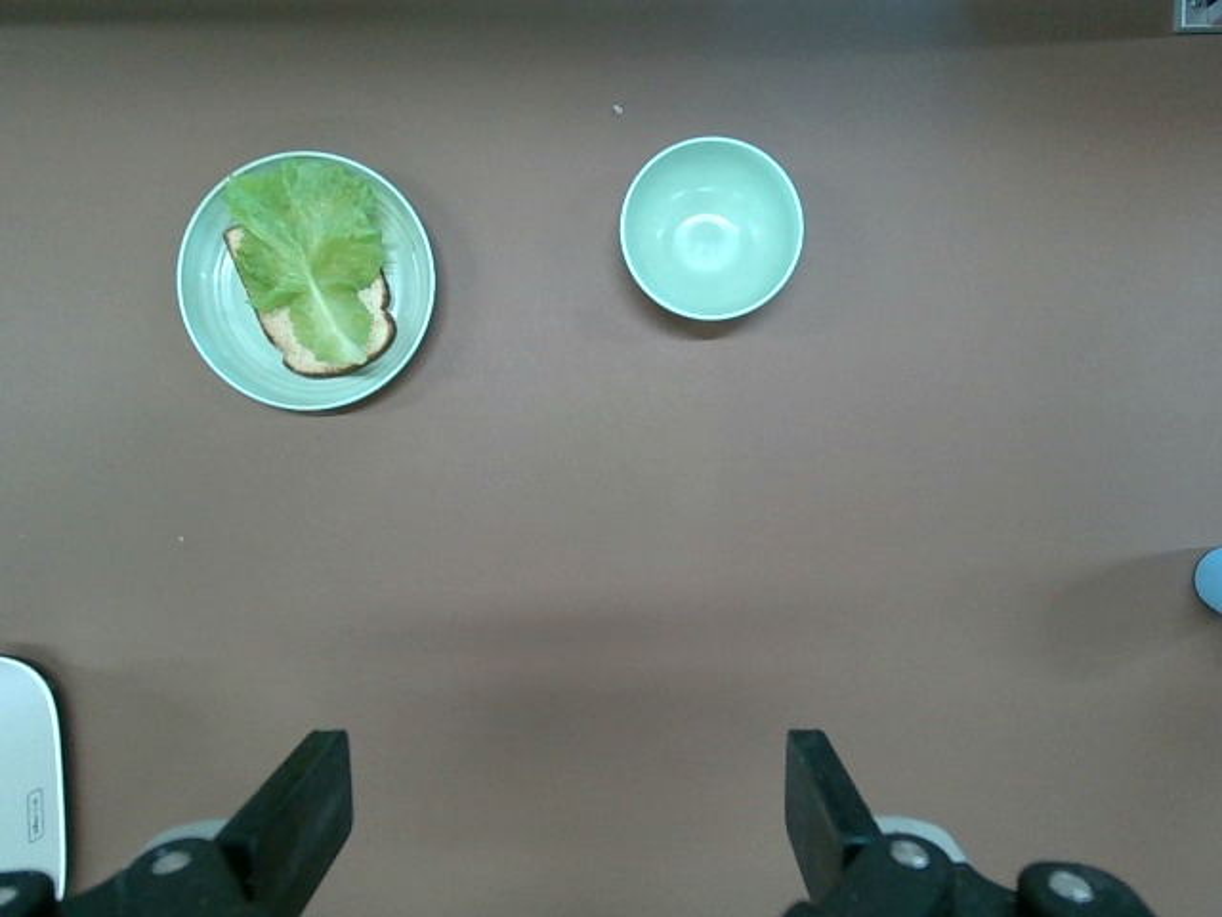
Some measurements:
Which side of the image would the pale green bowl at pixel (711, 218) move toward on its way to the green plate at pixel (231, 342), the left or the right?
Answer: left
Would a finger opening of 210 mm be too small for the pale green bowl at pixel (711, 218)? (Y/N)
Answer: N
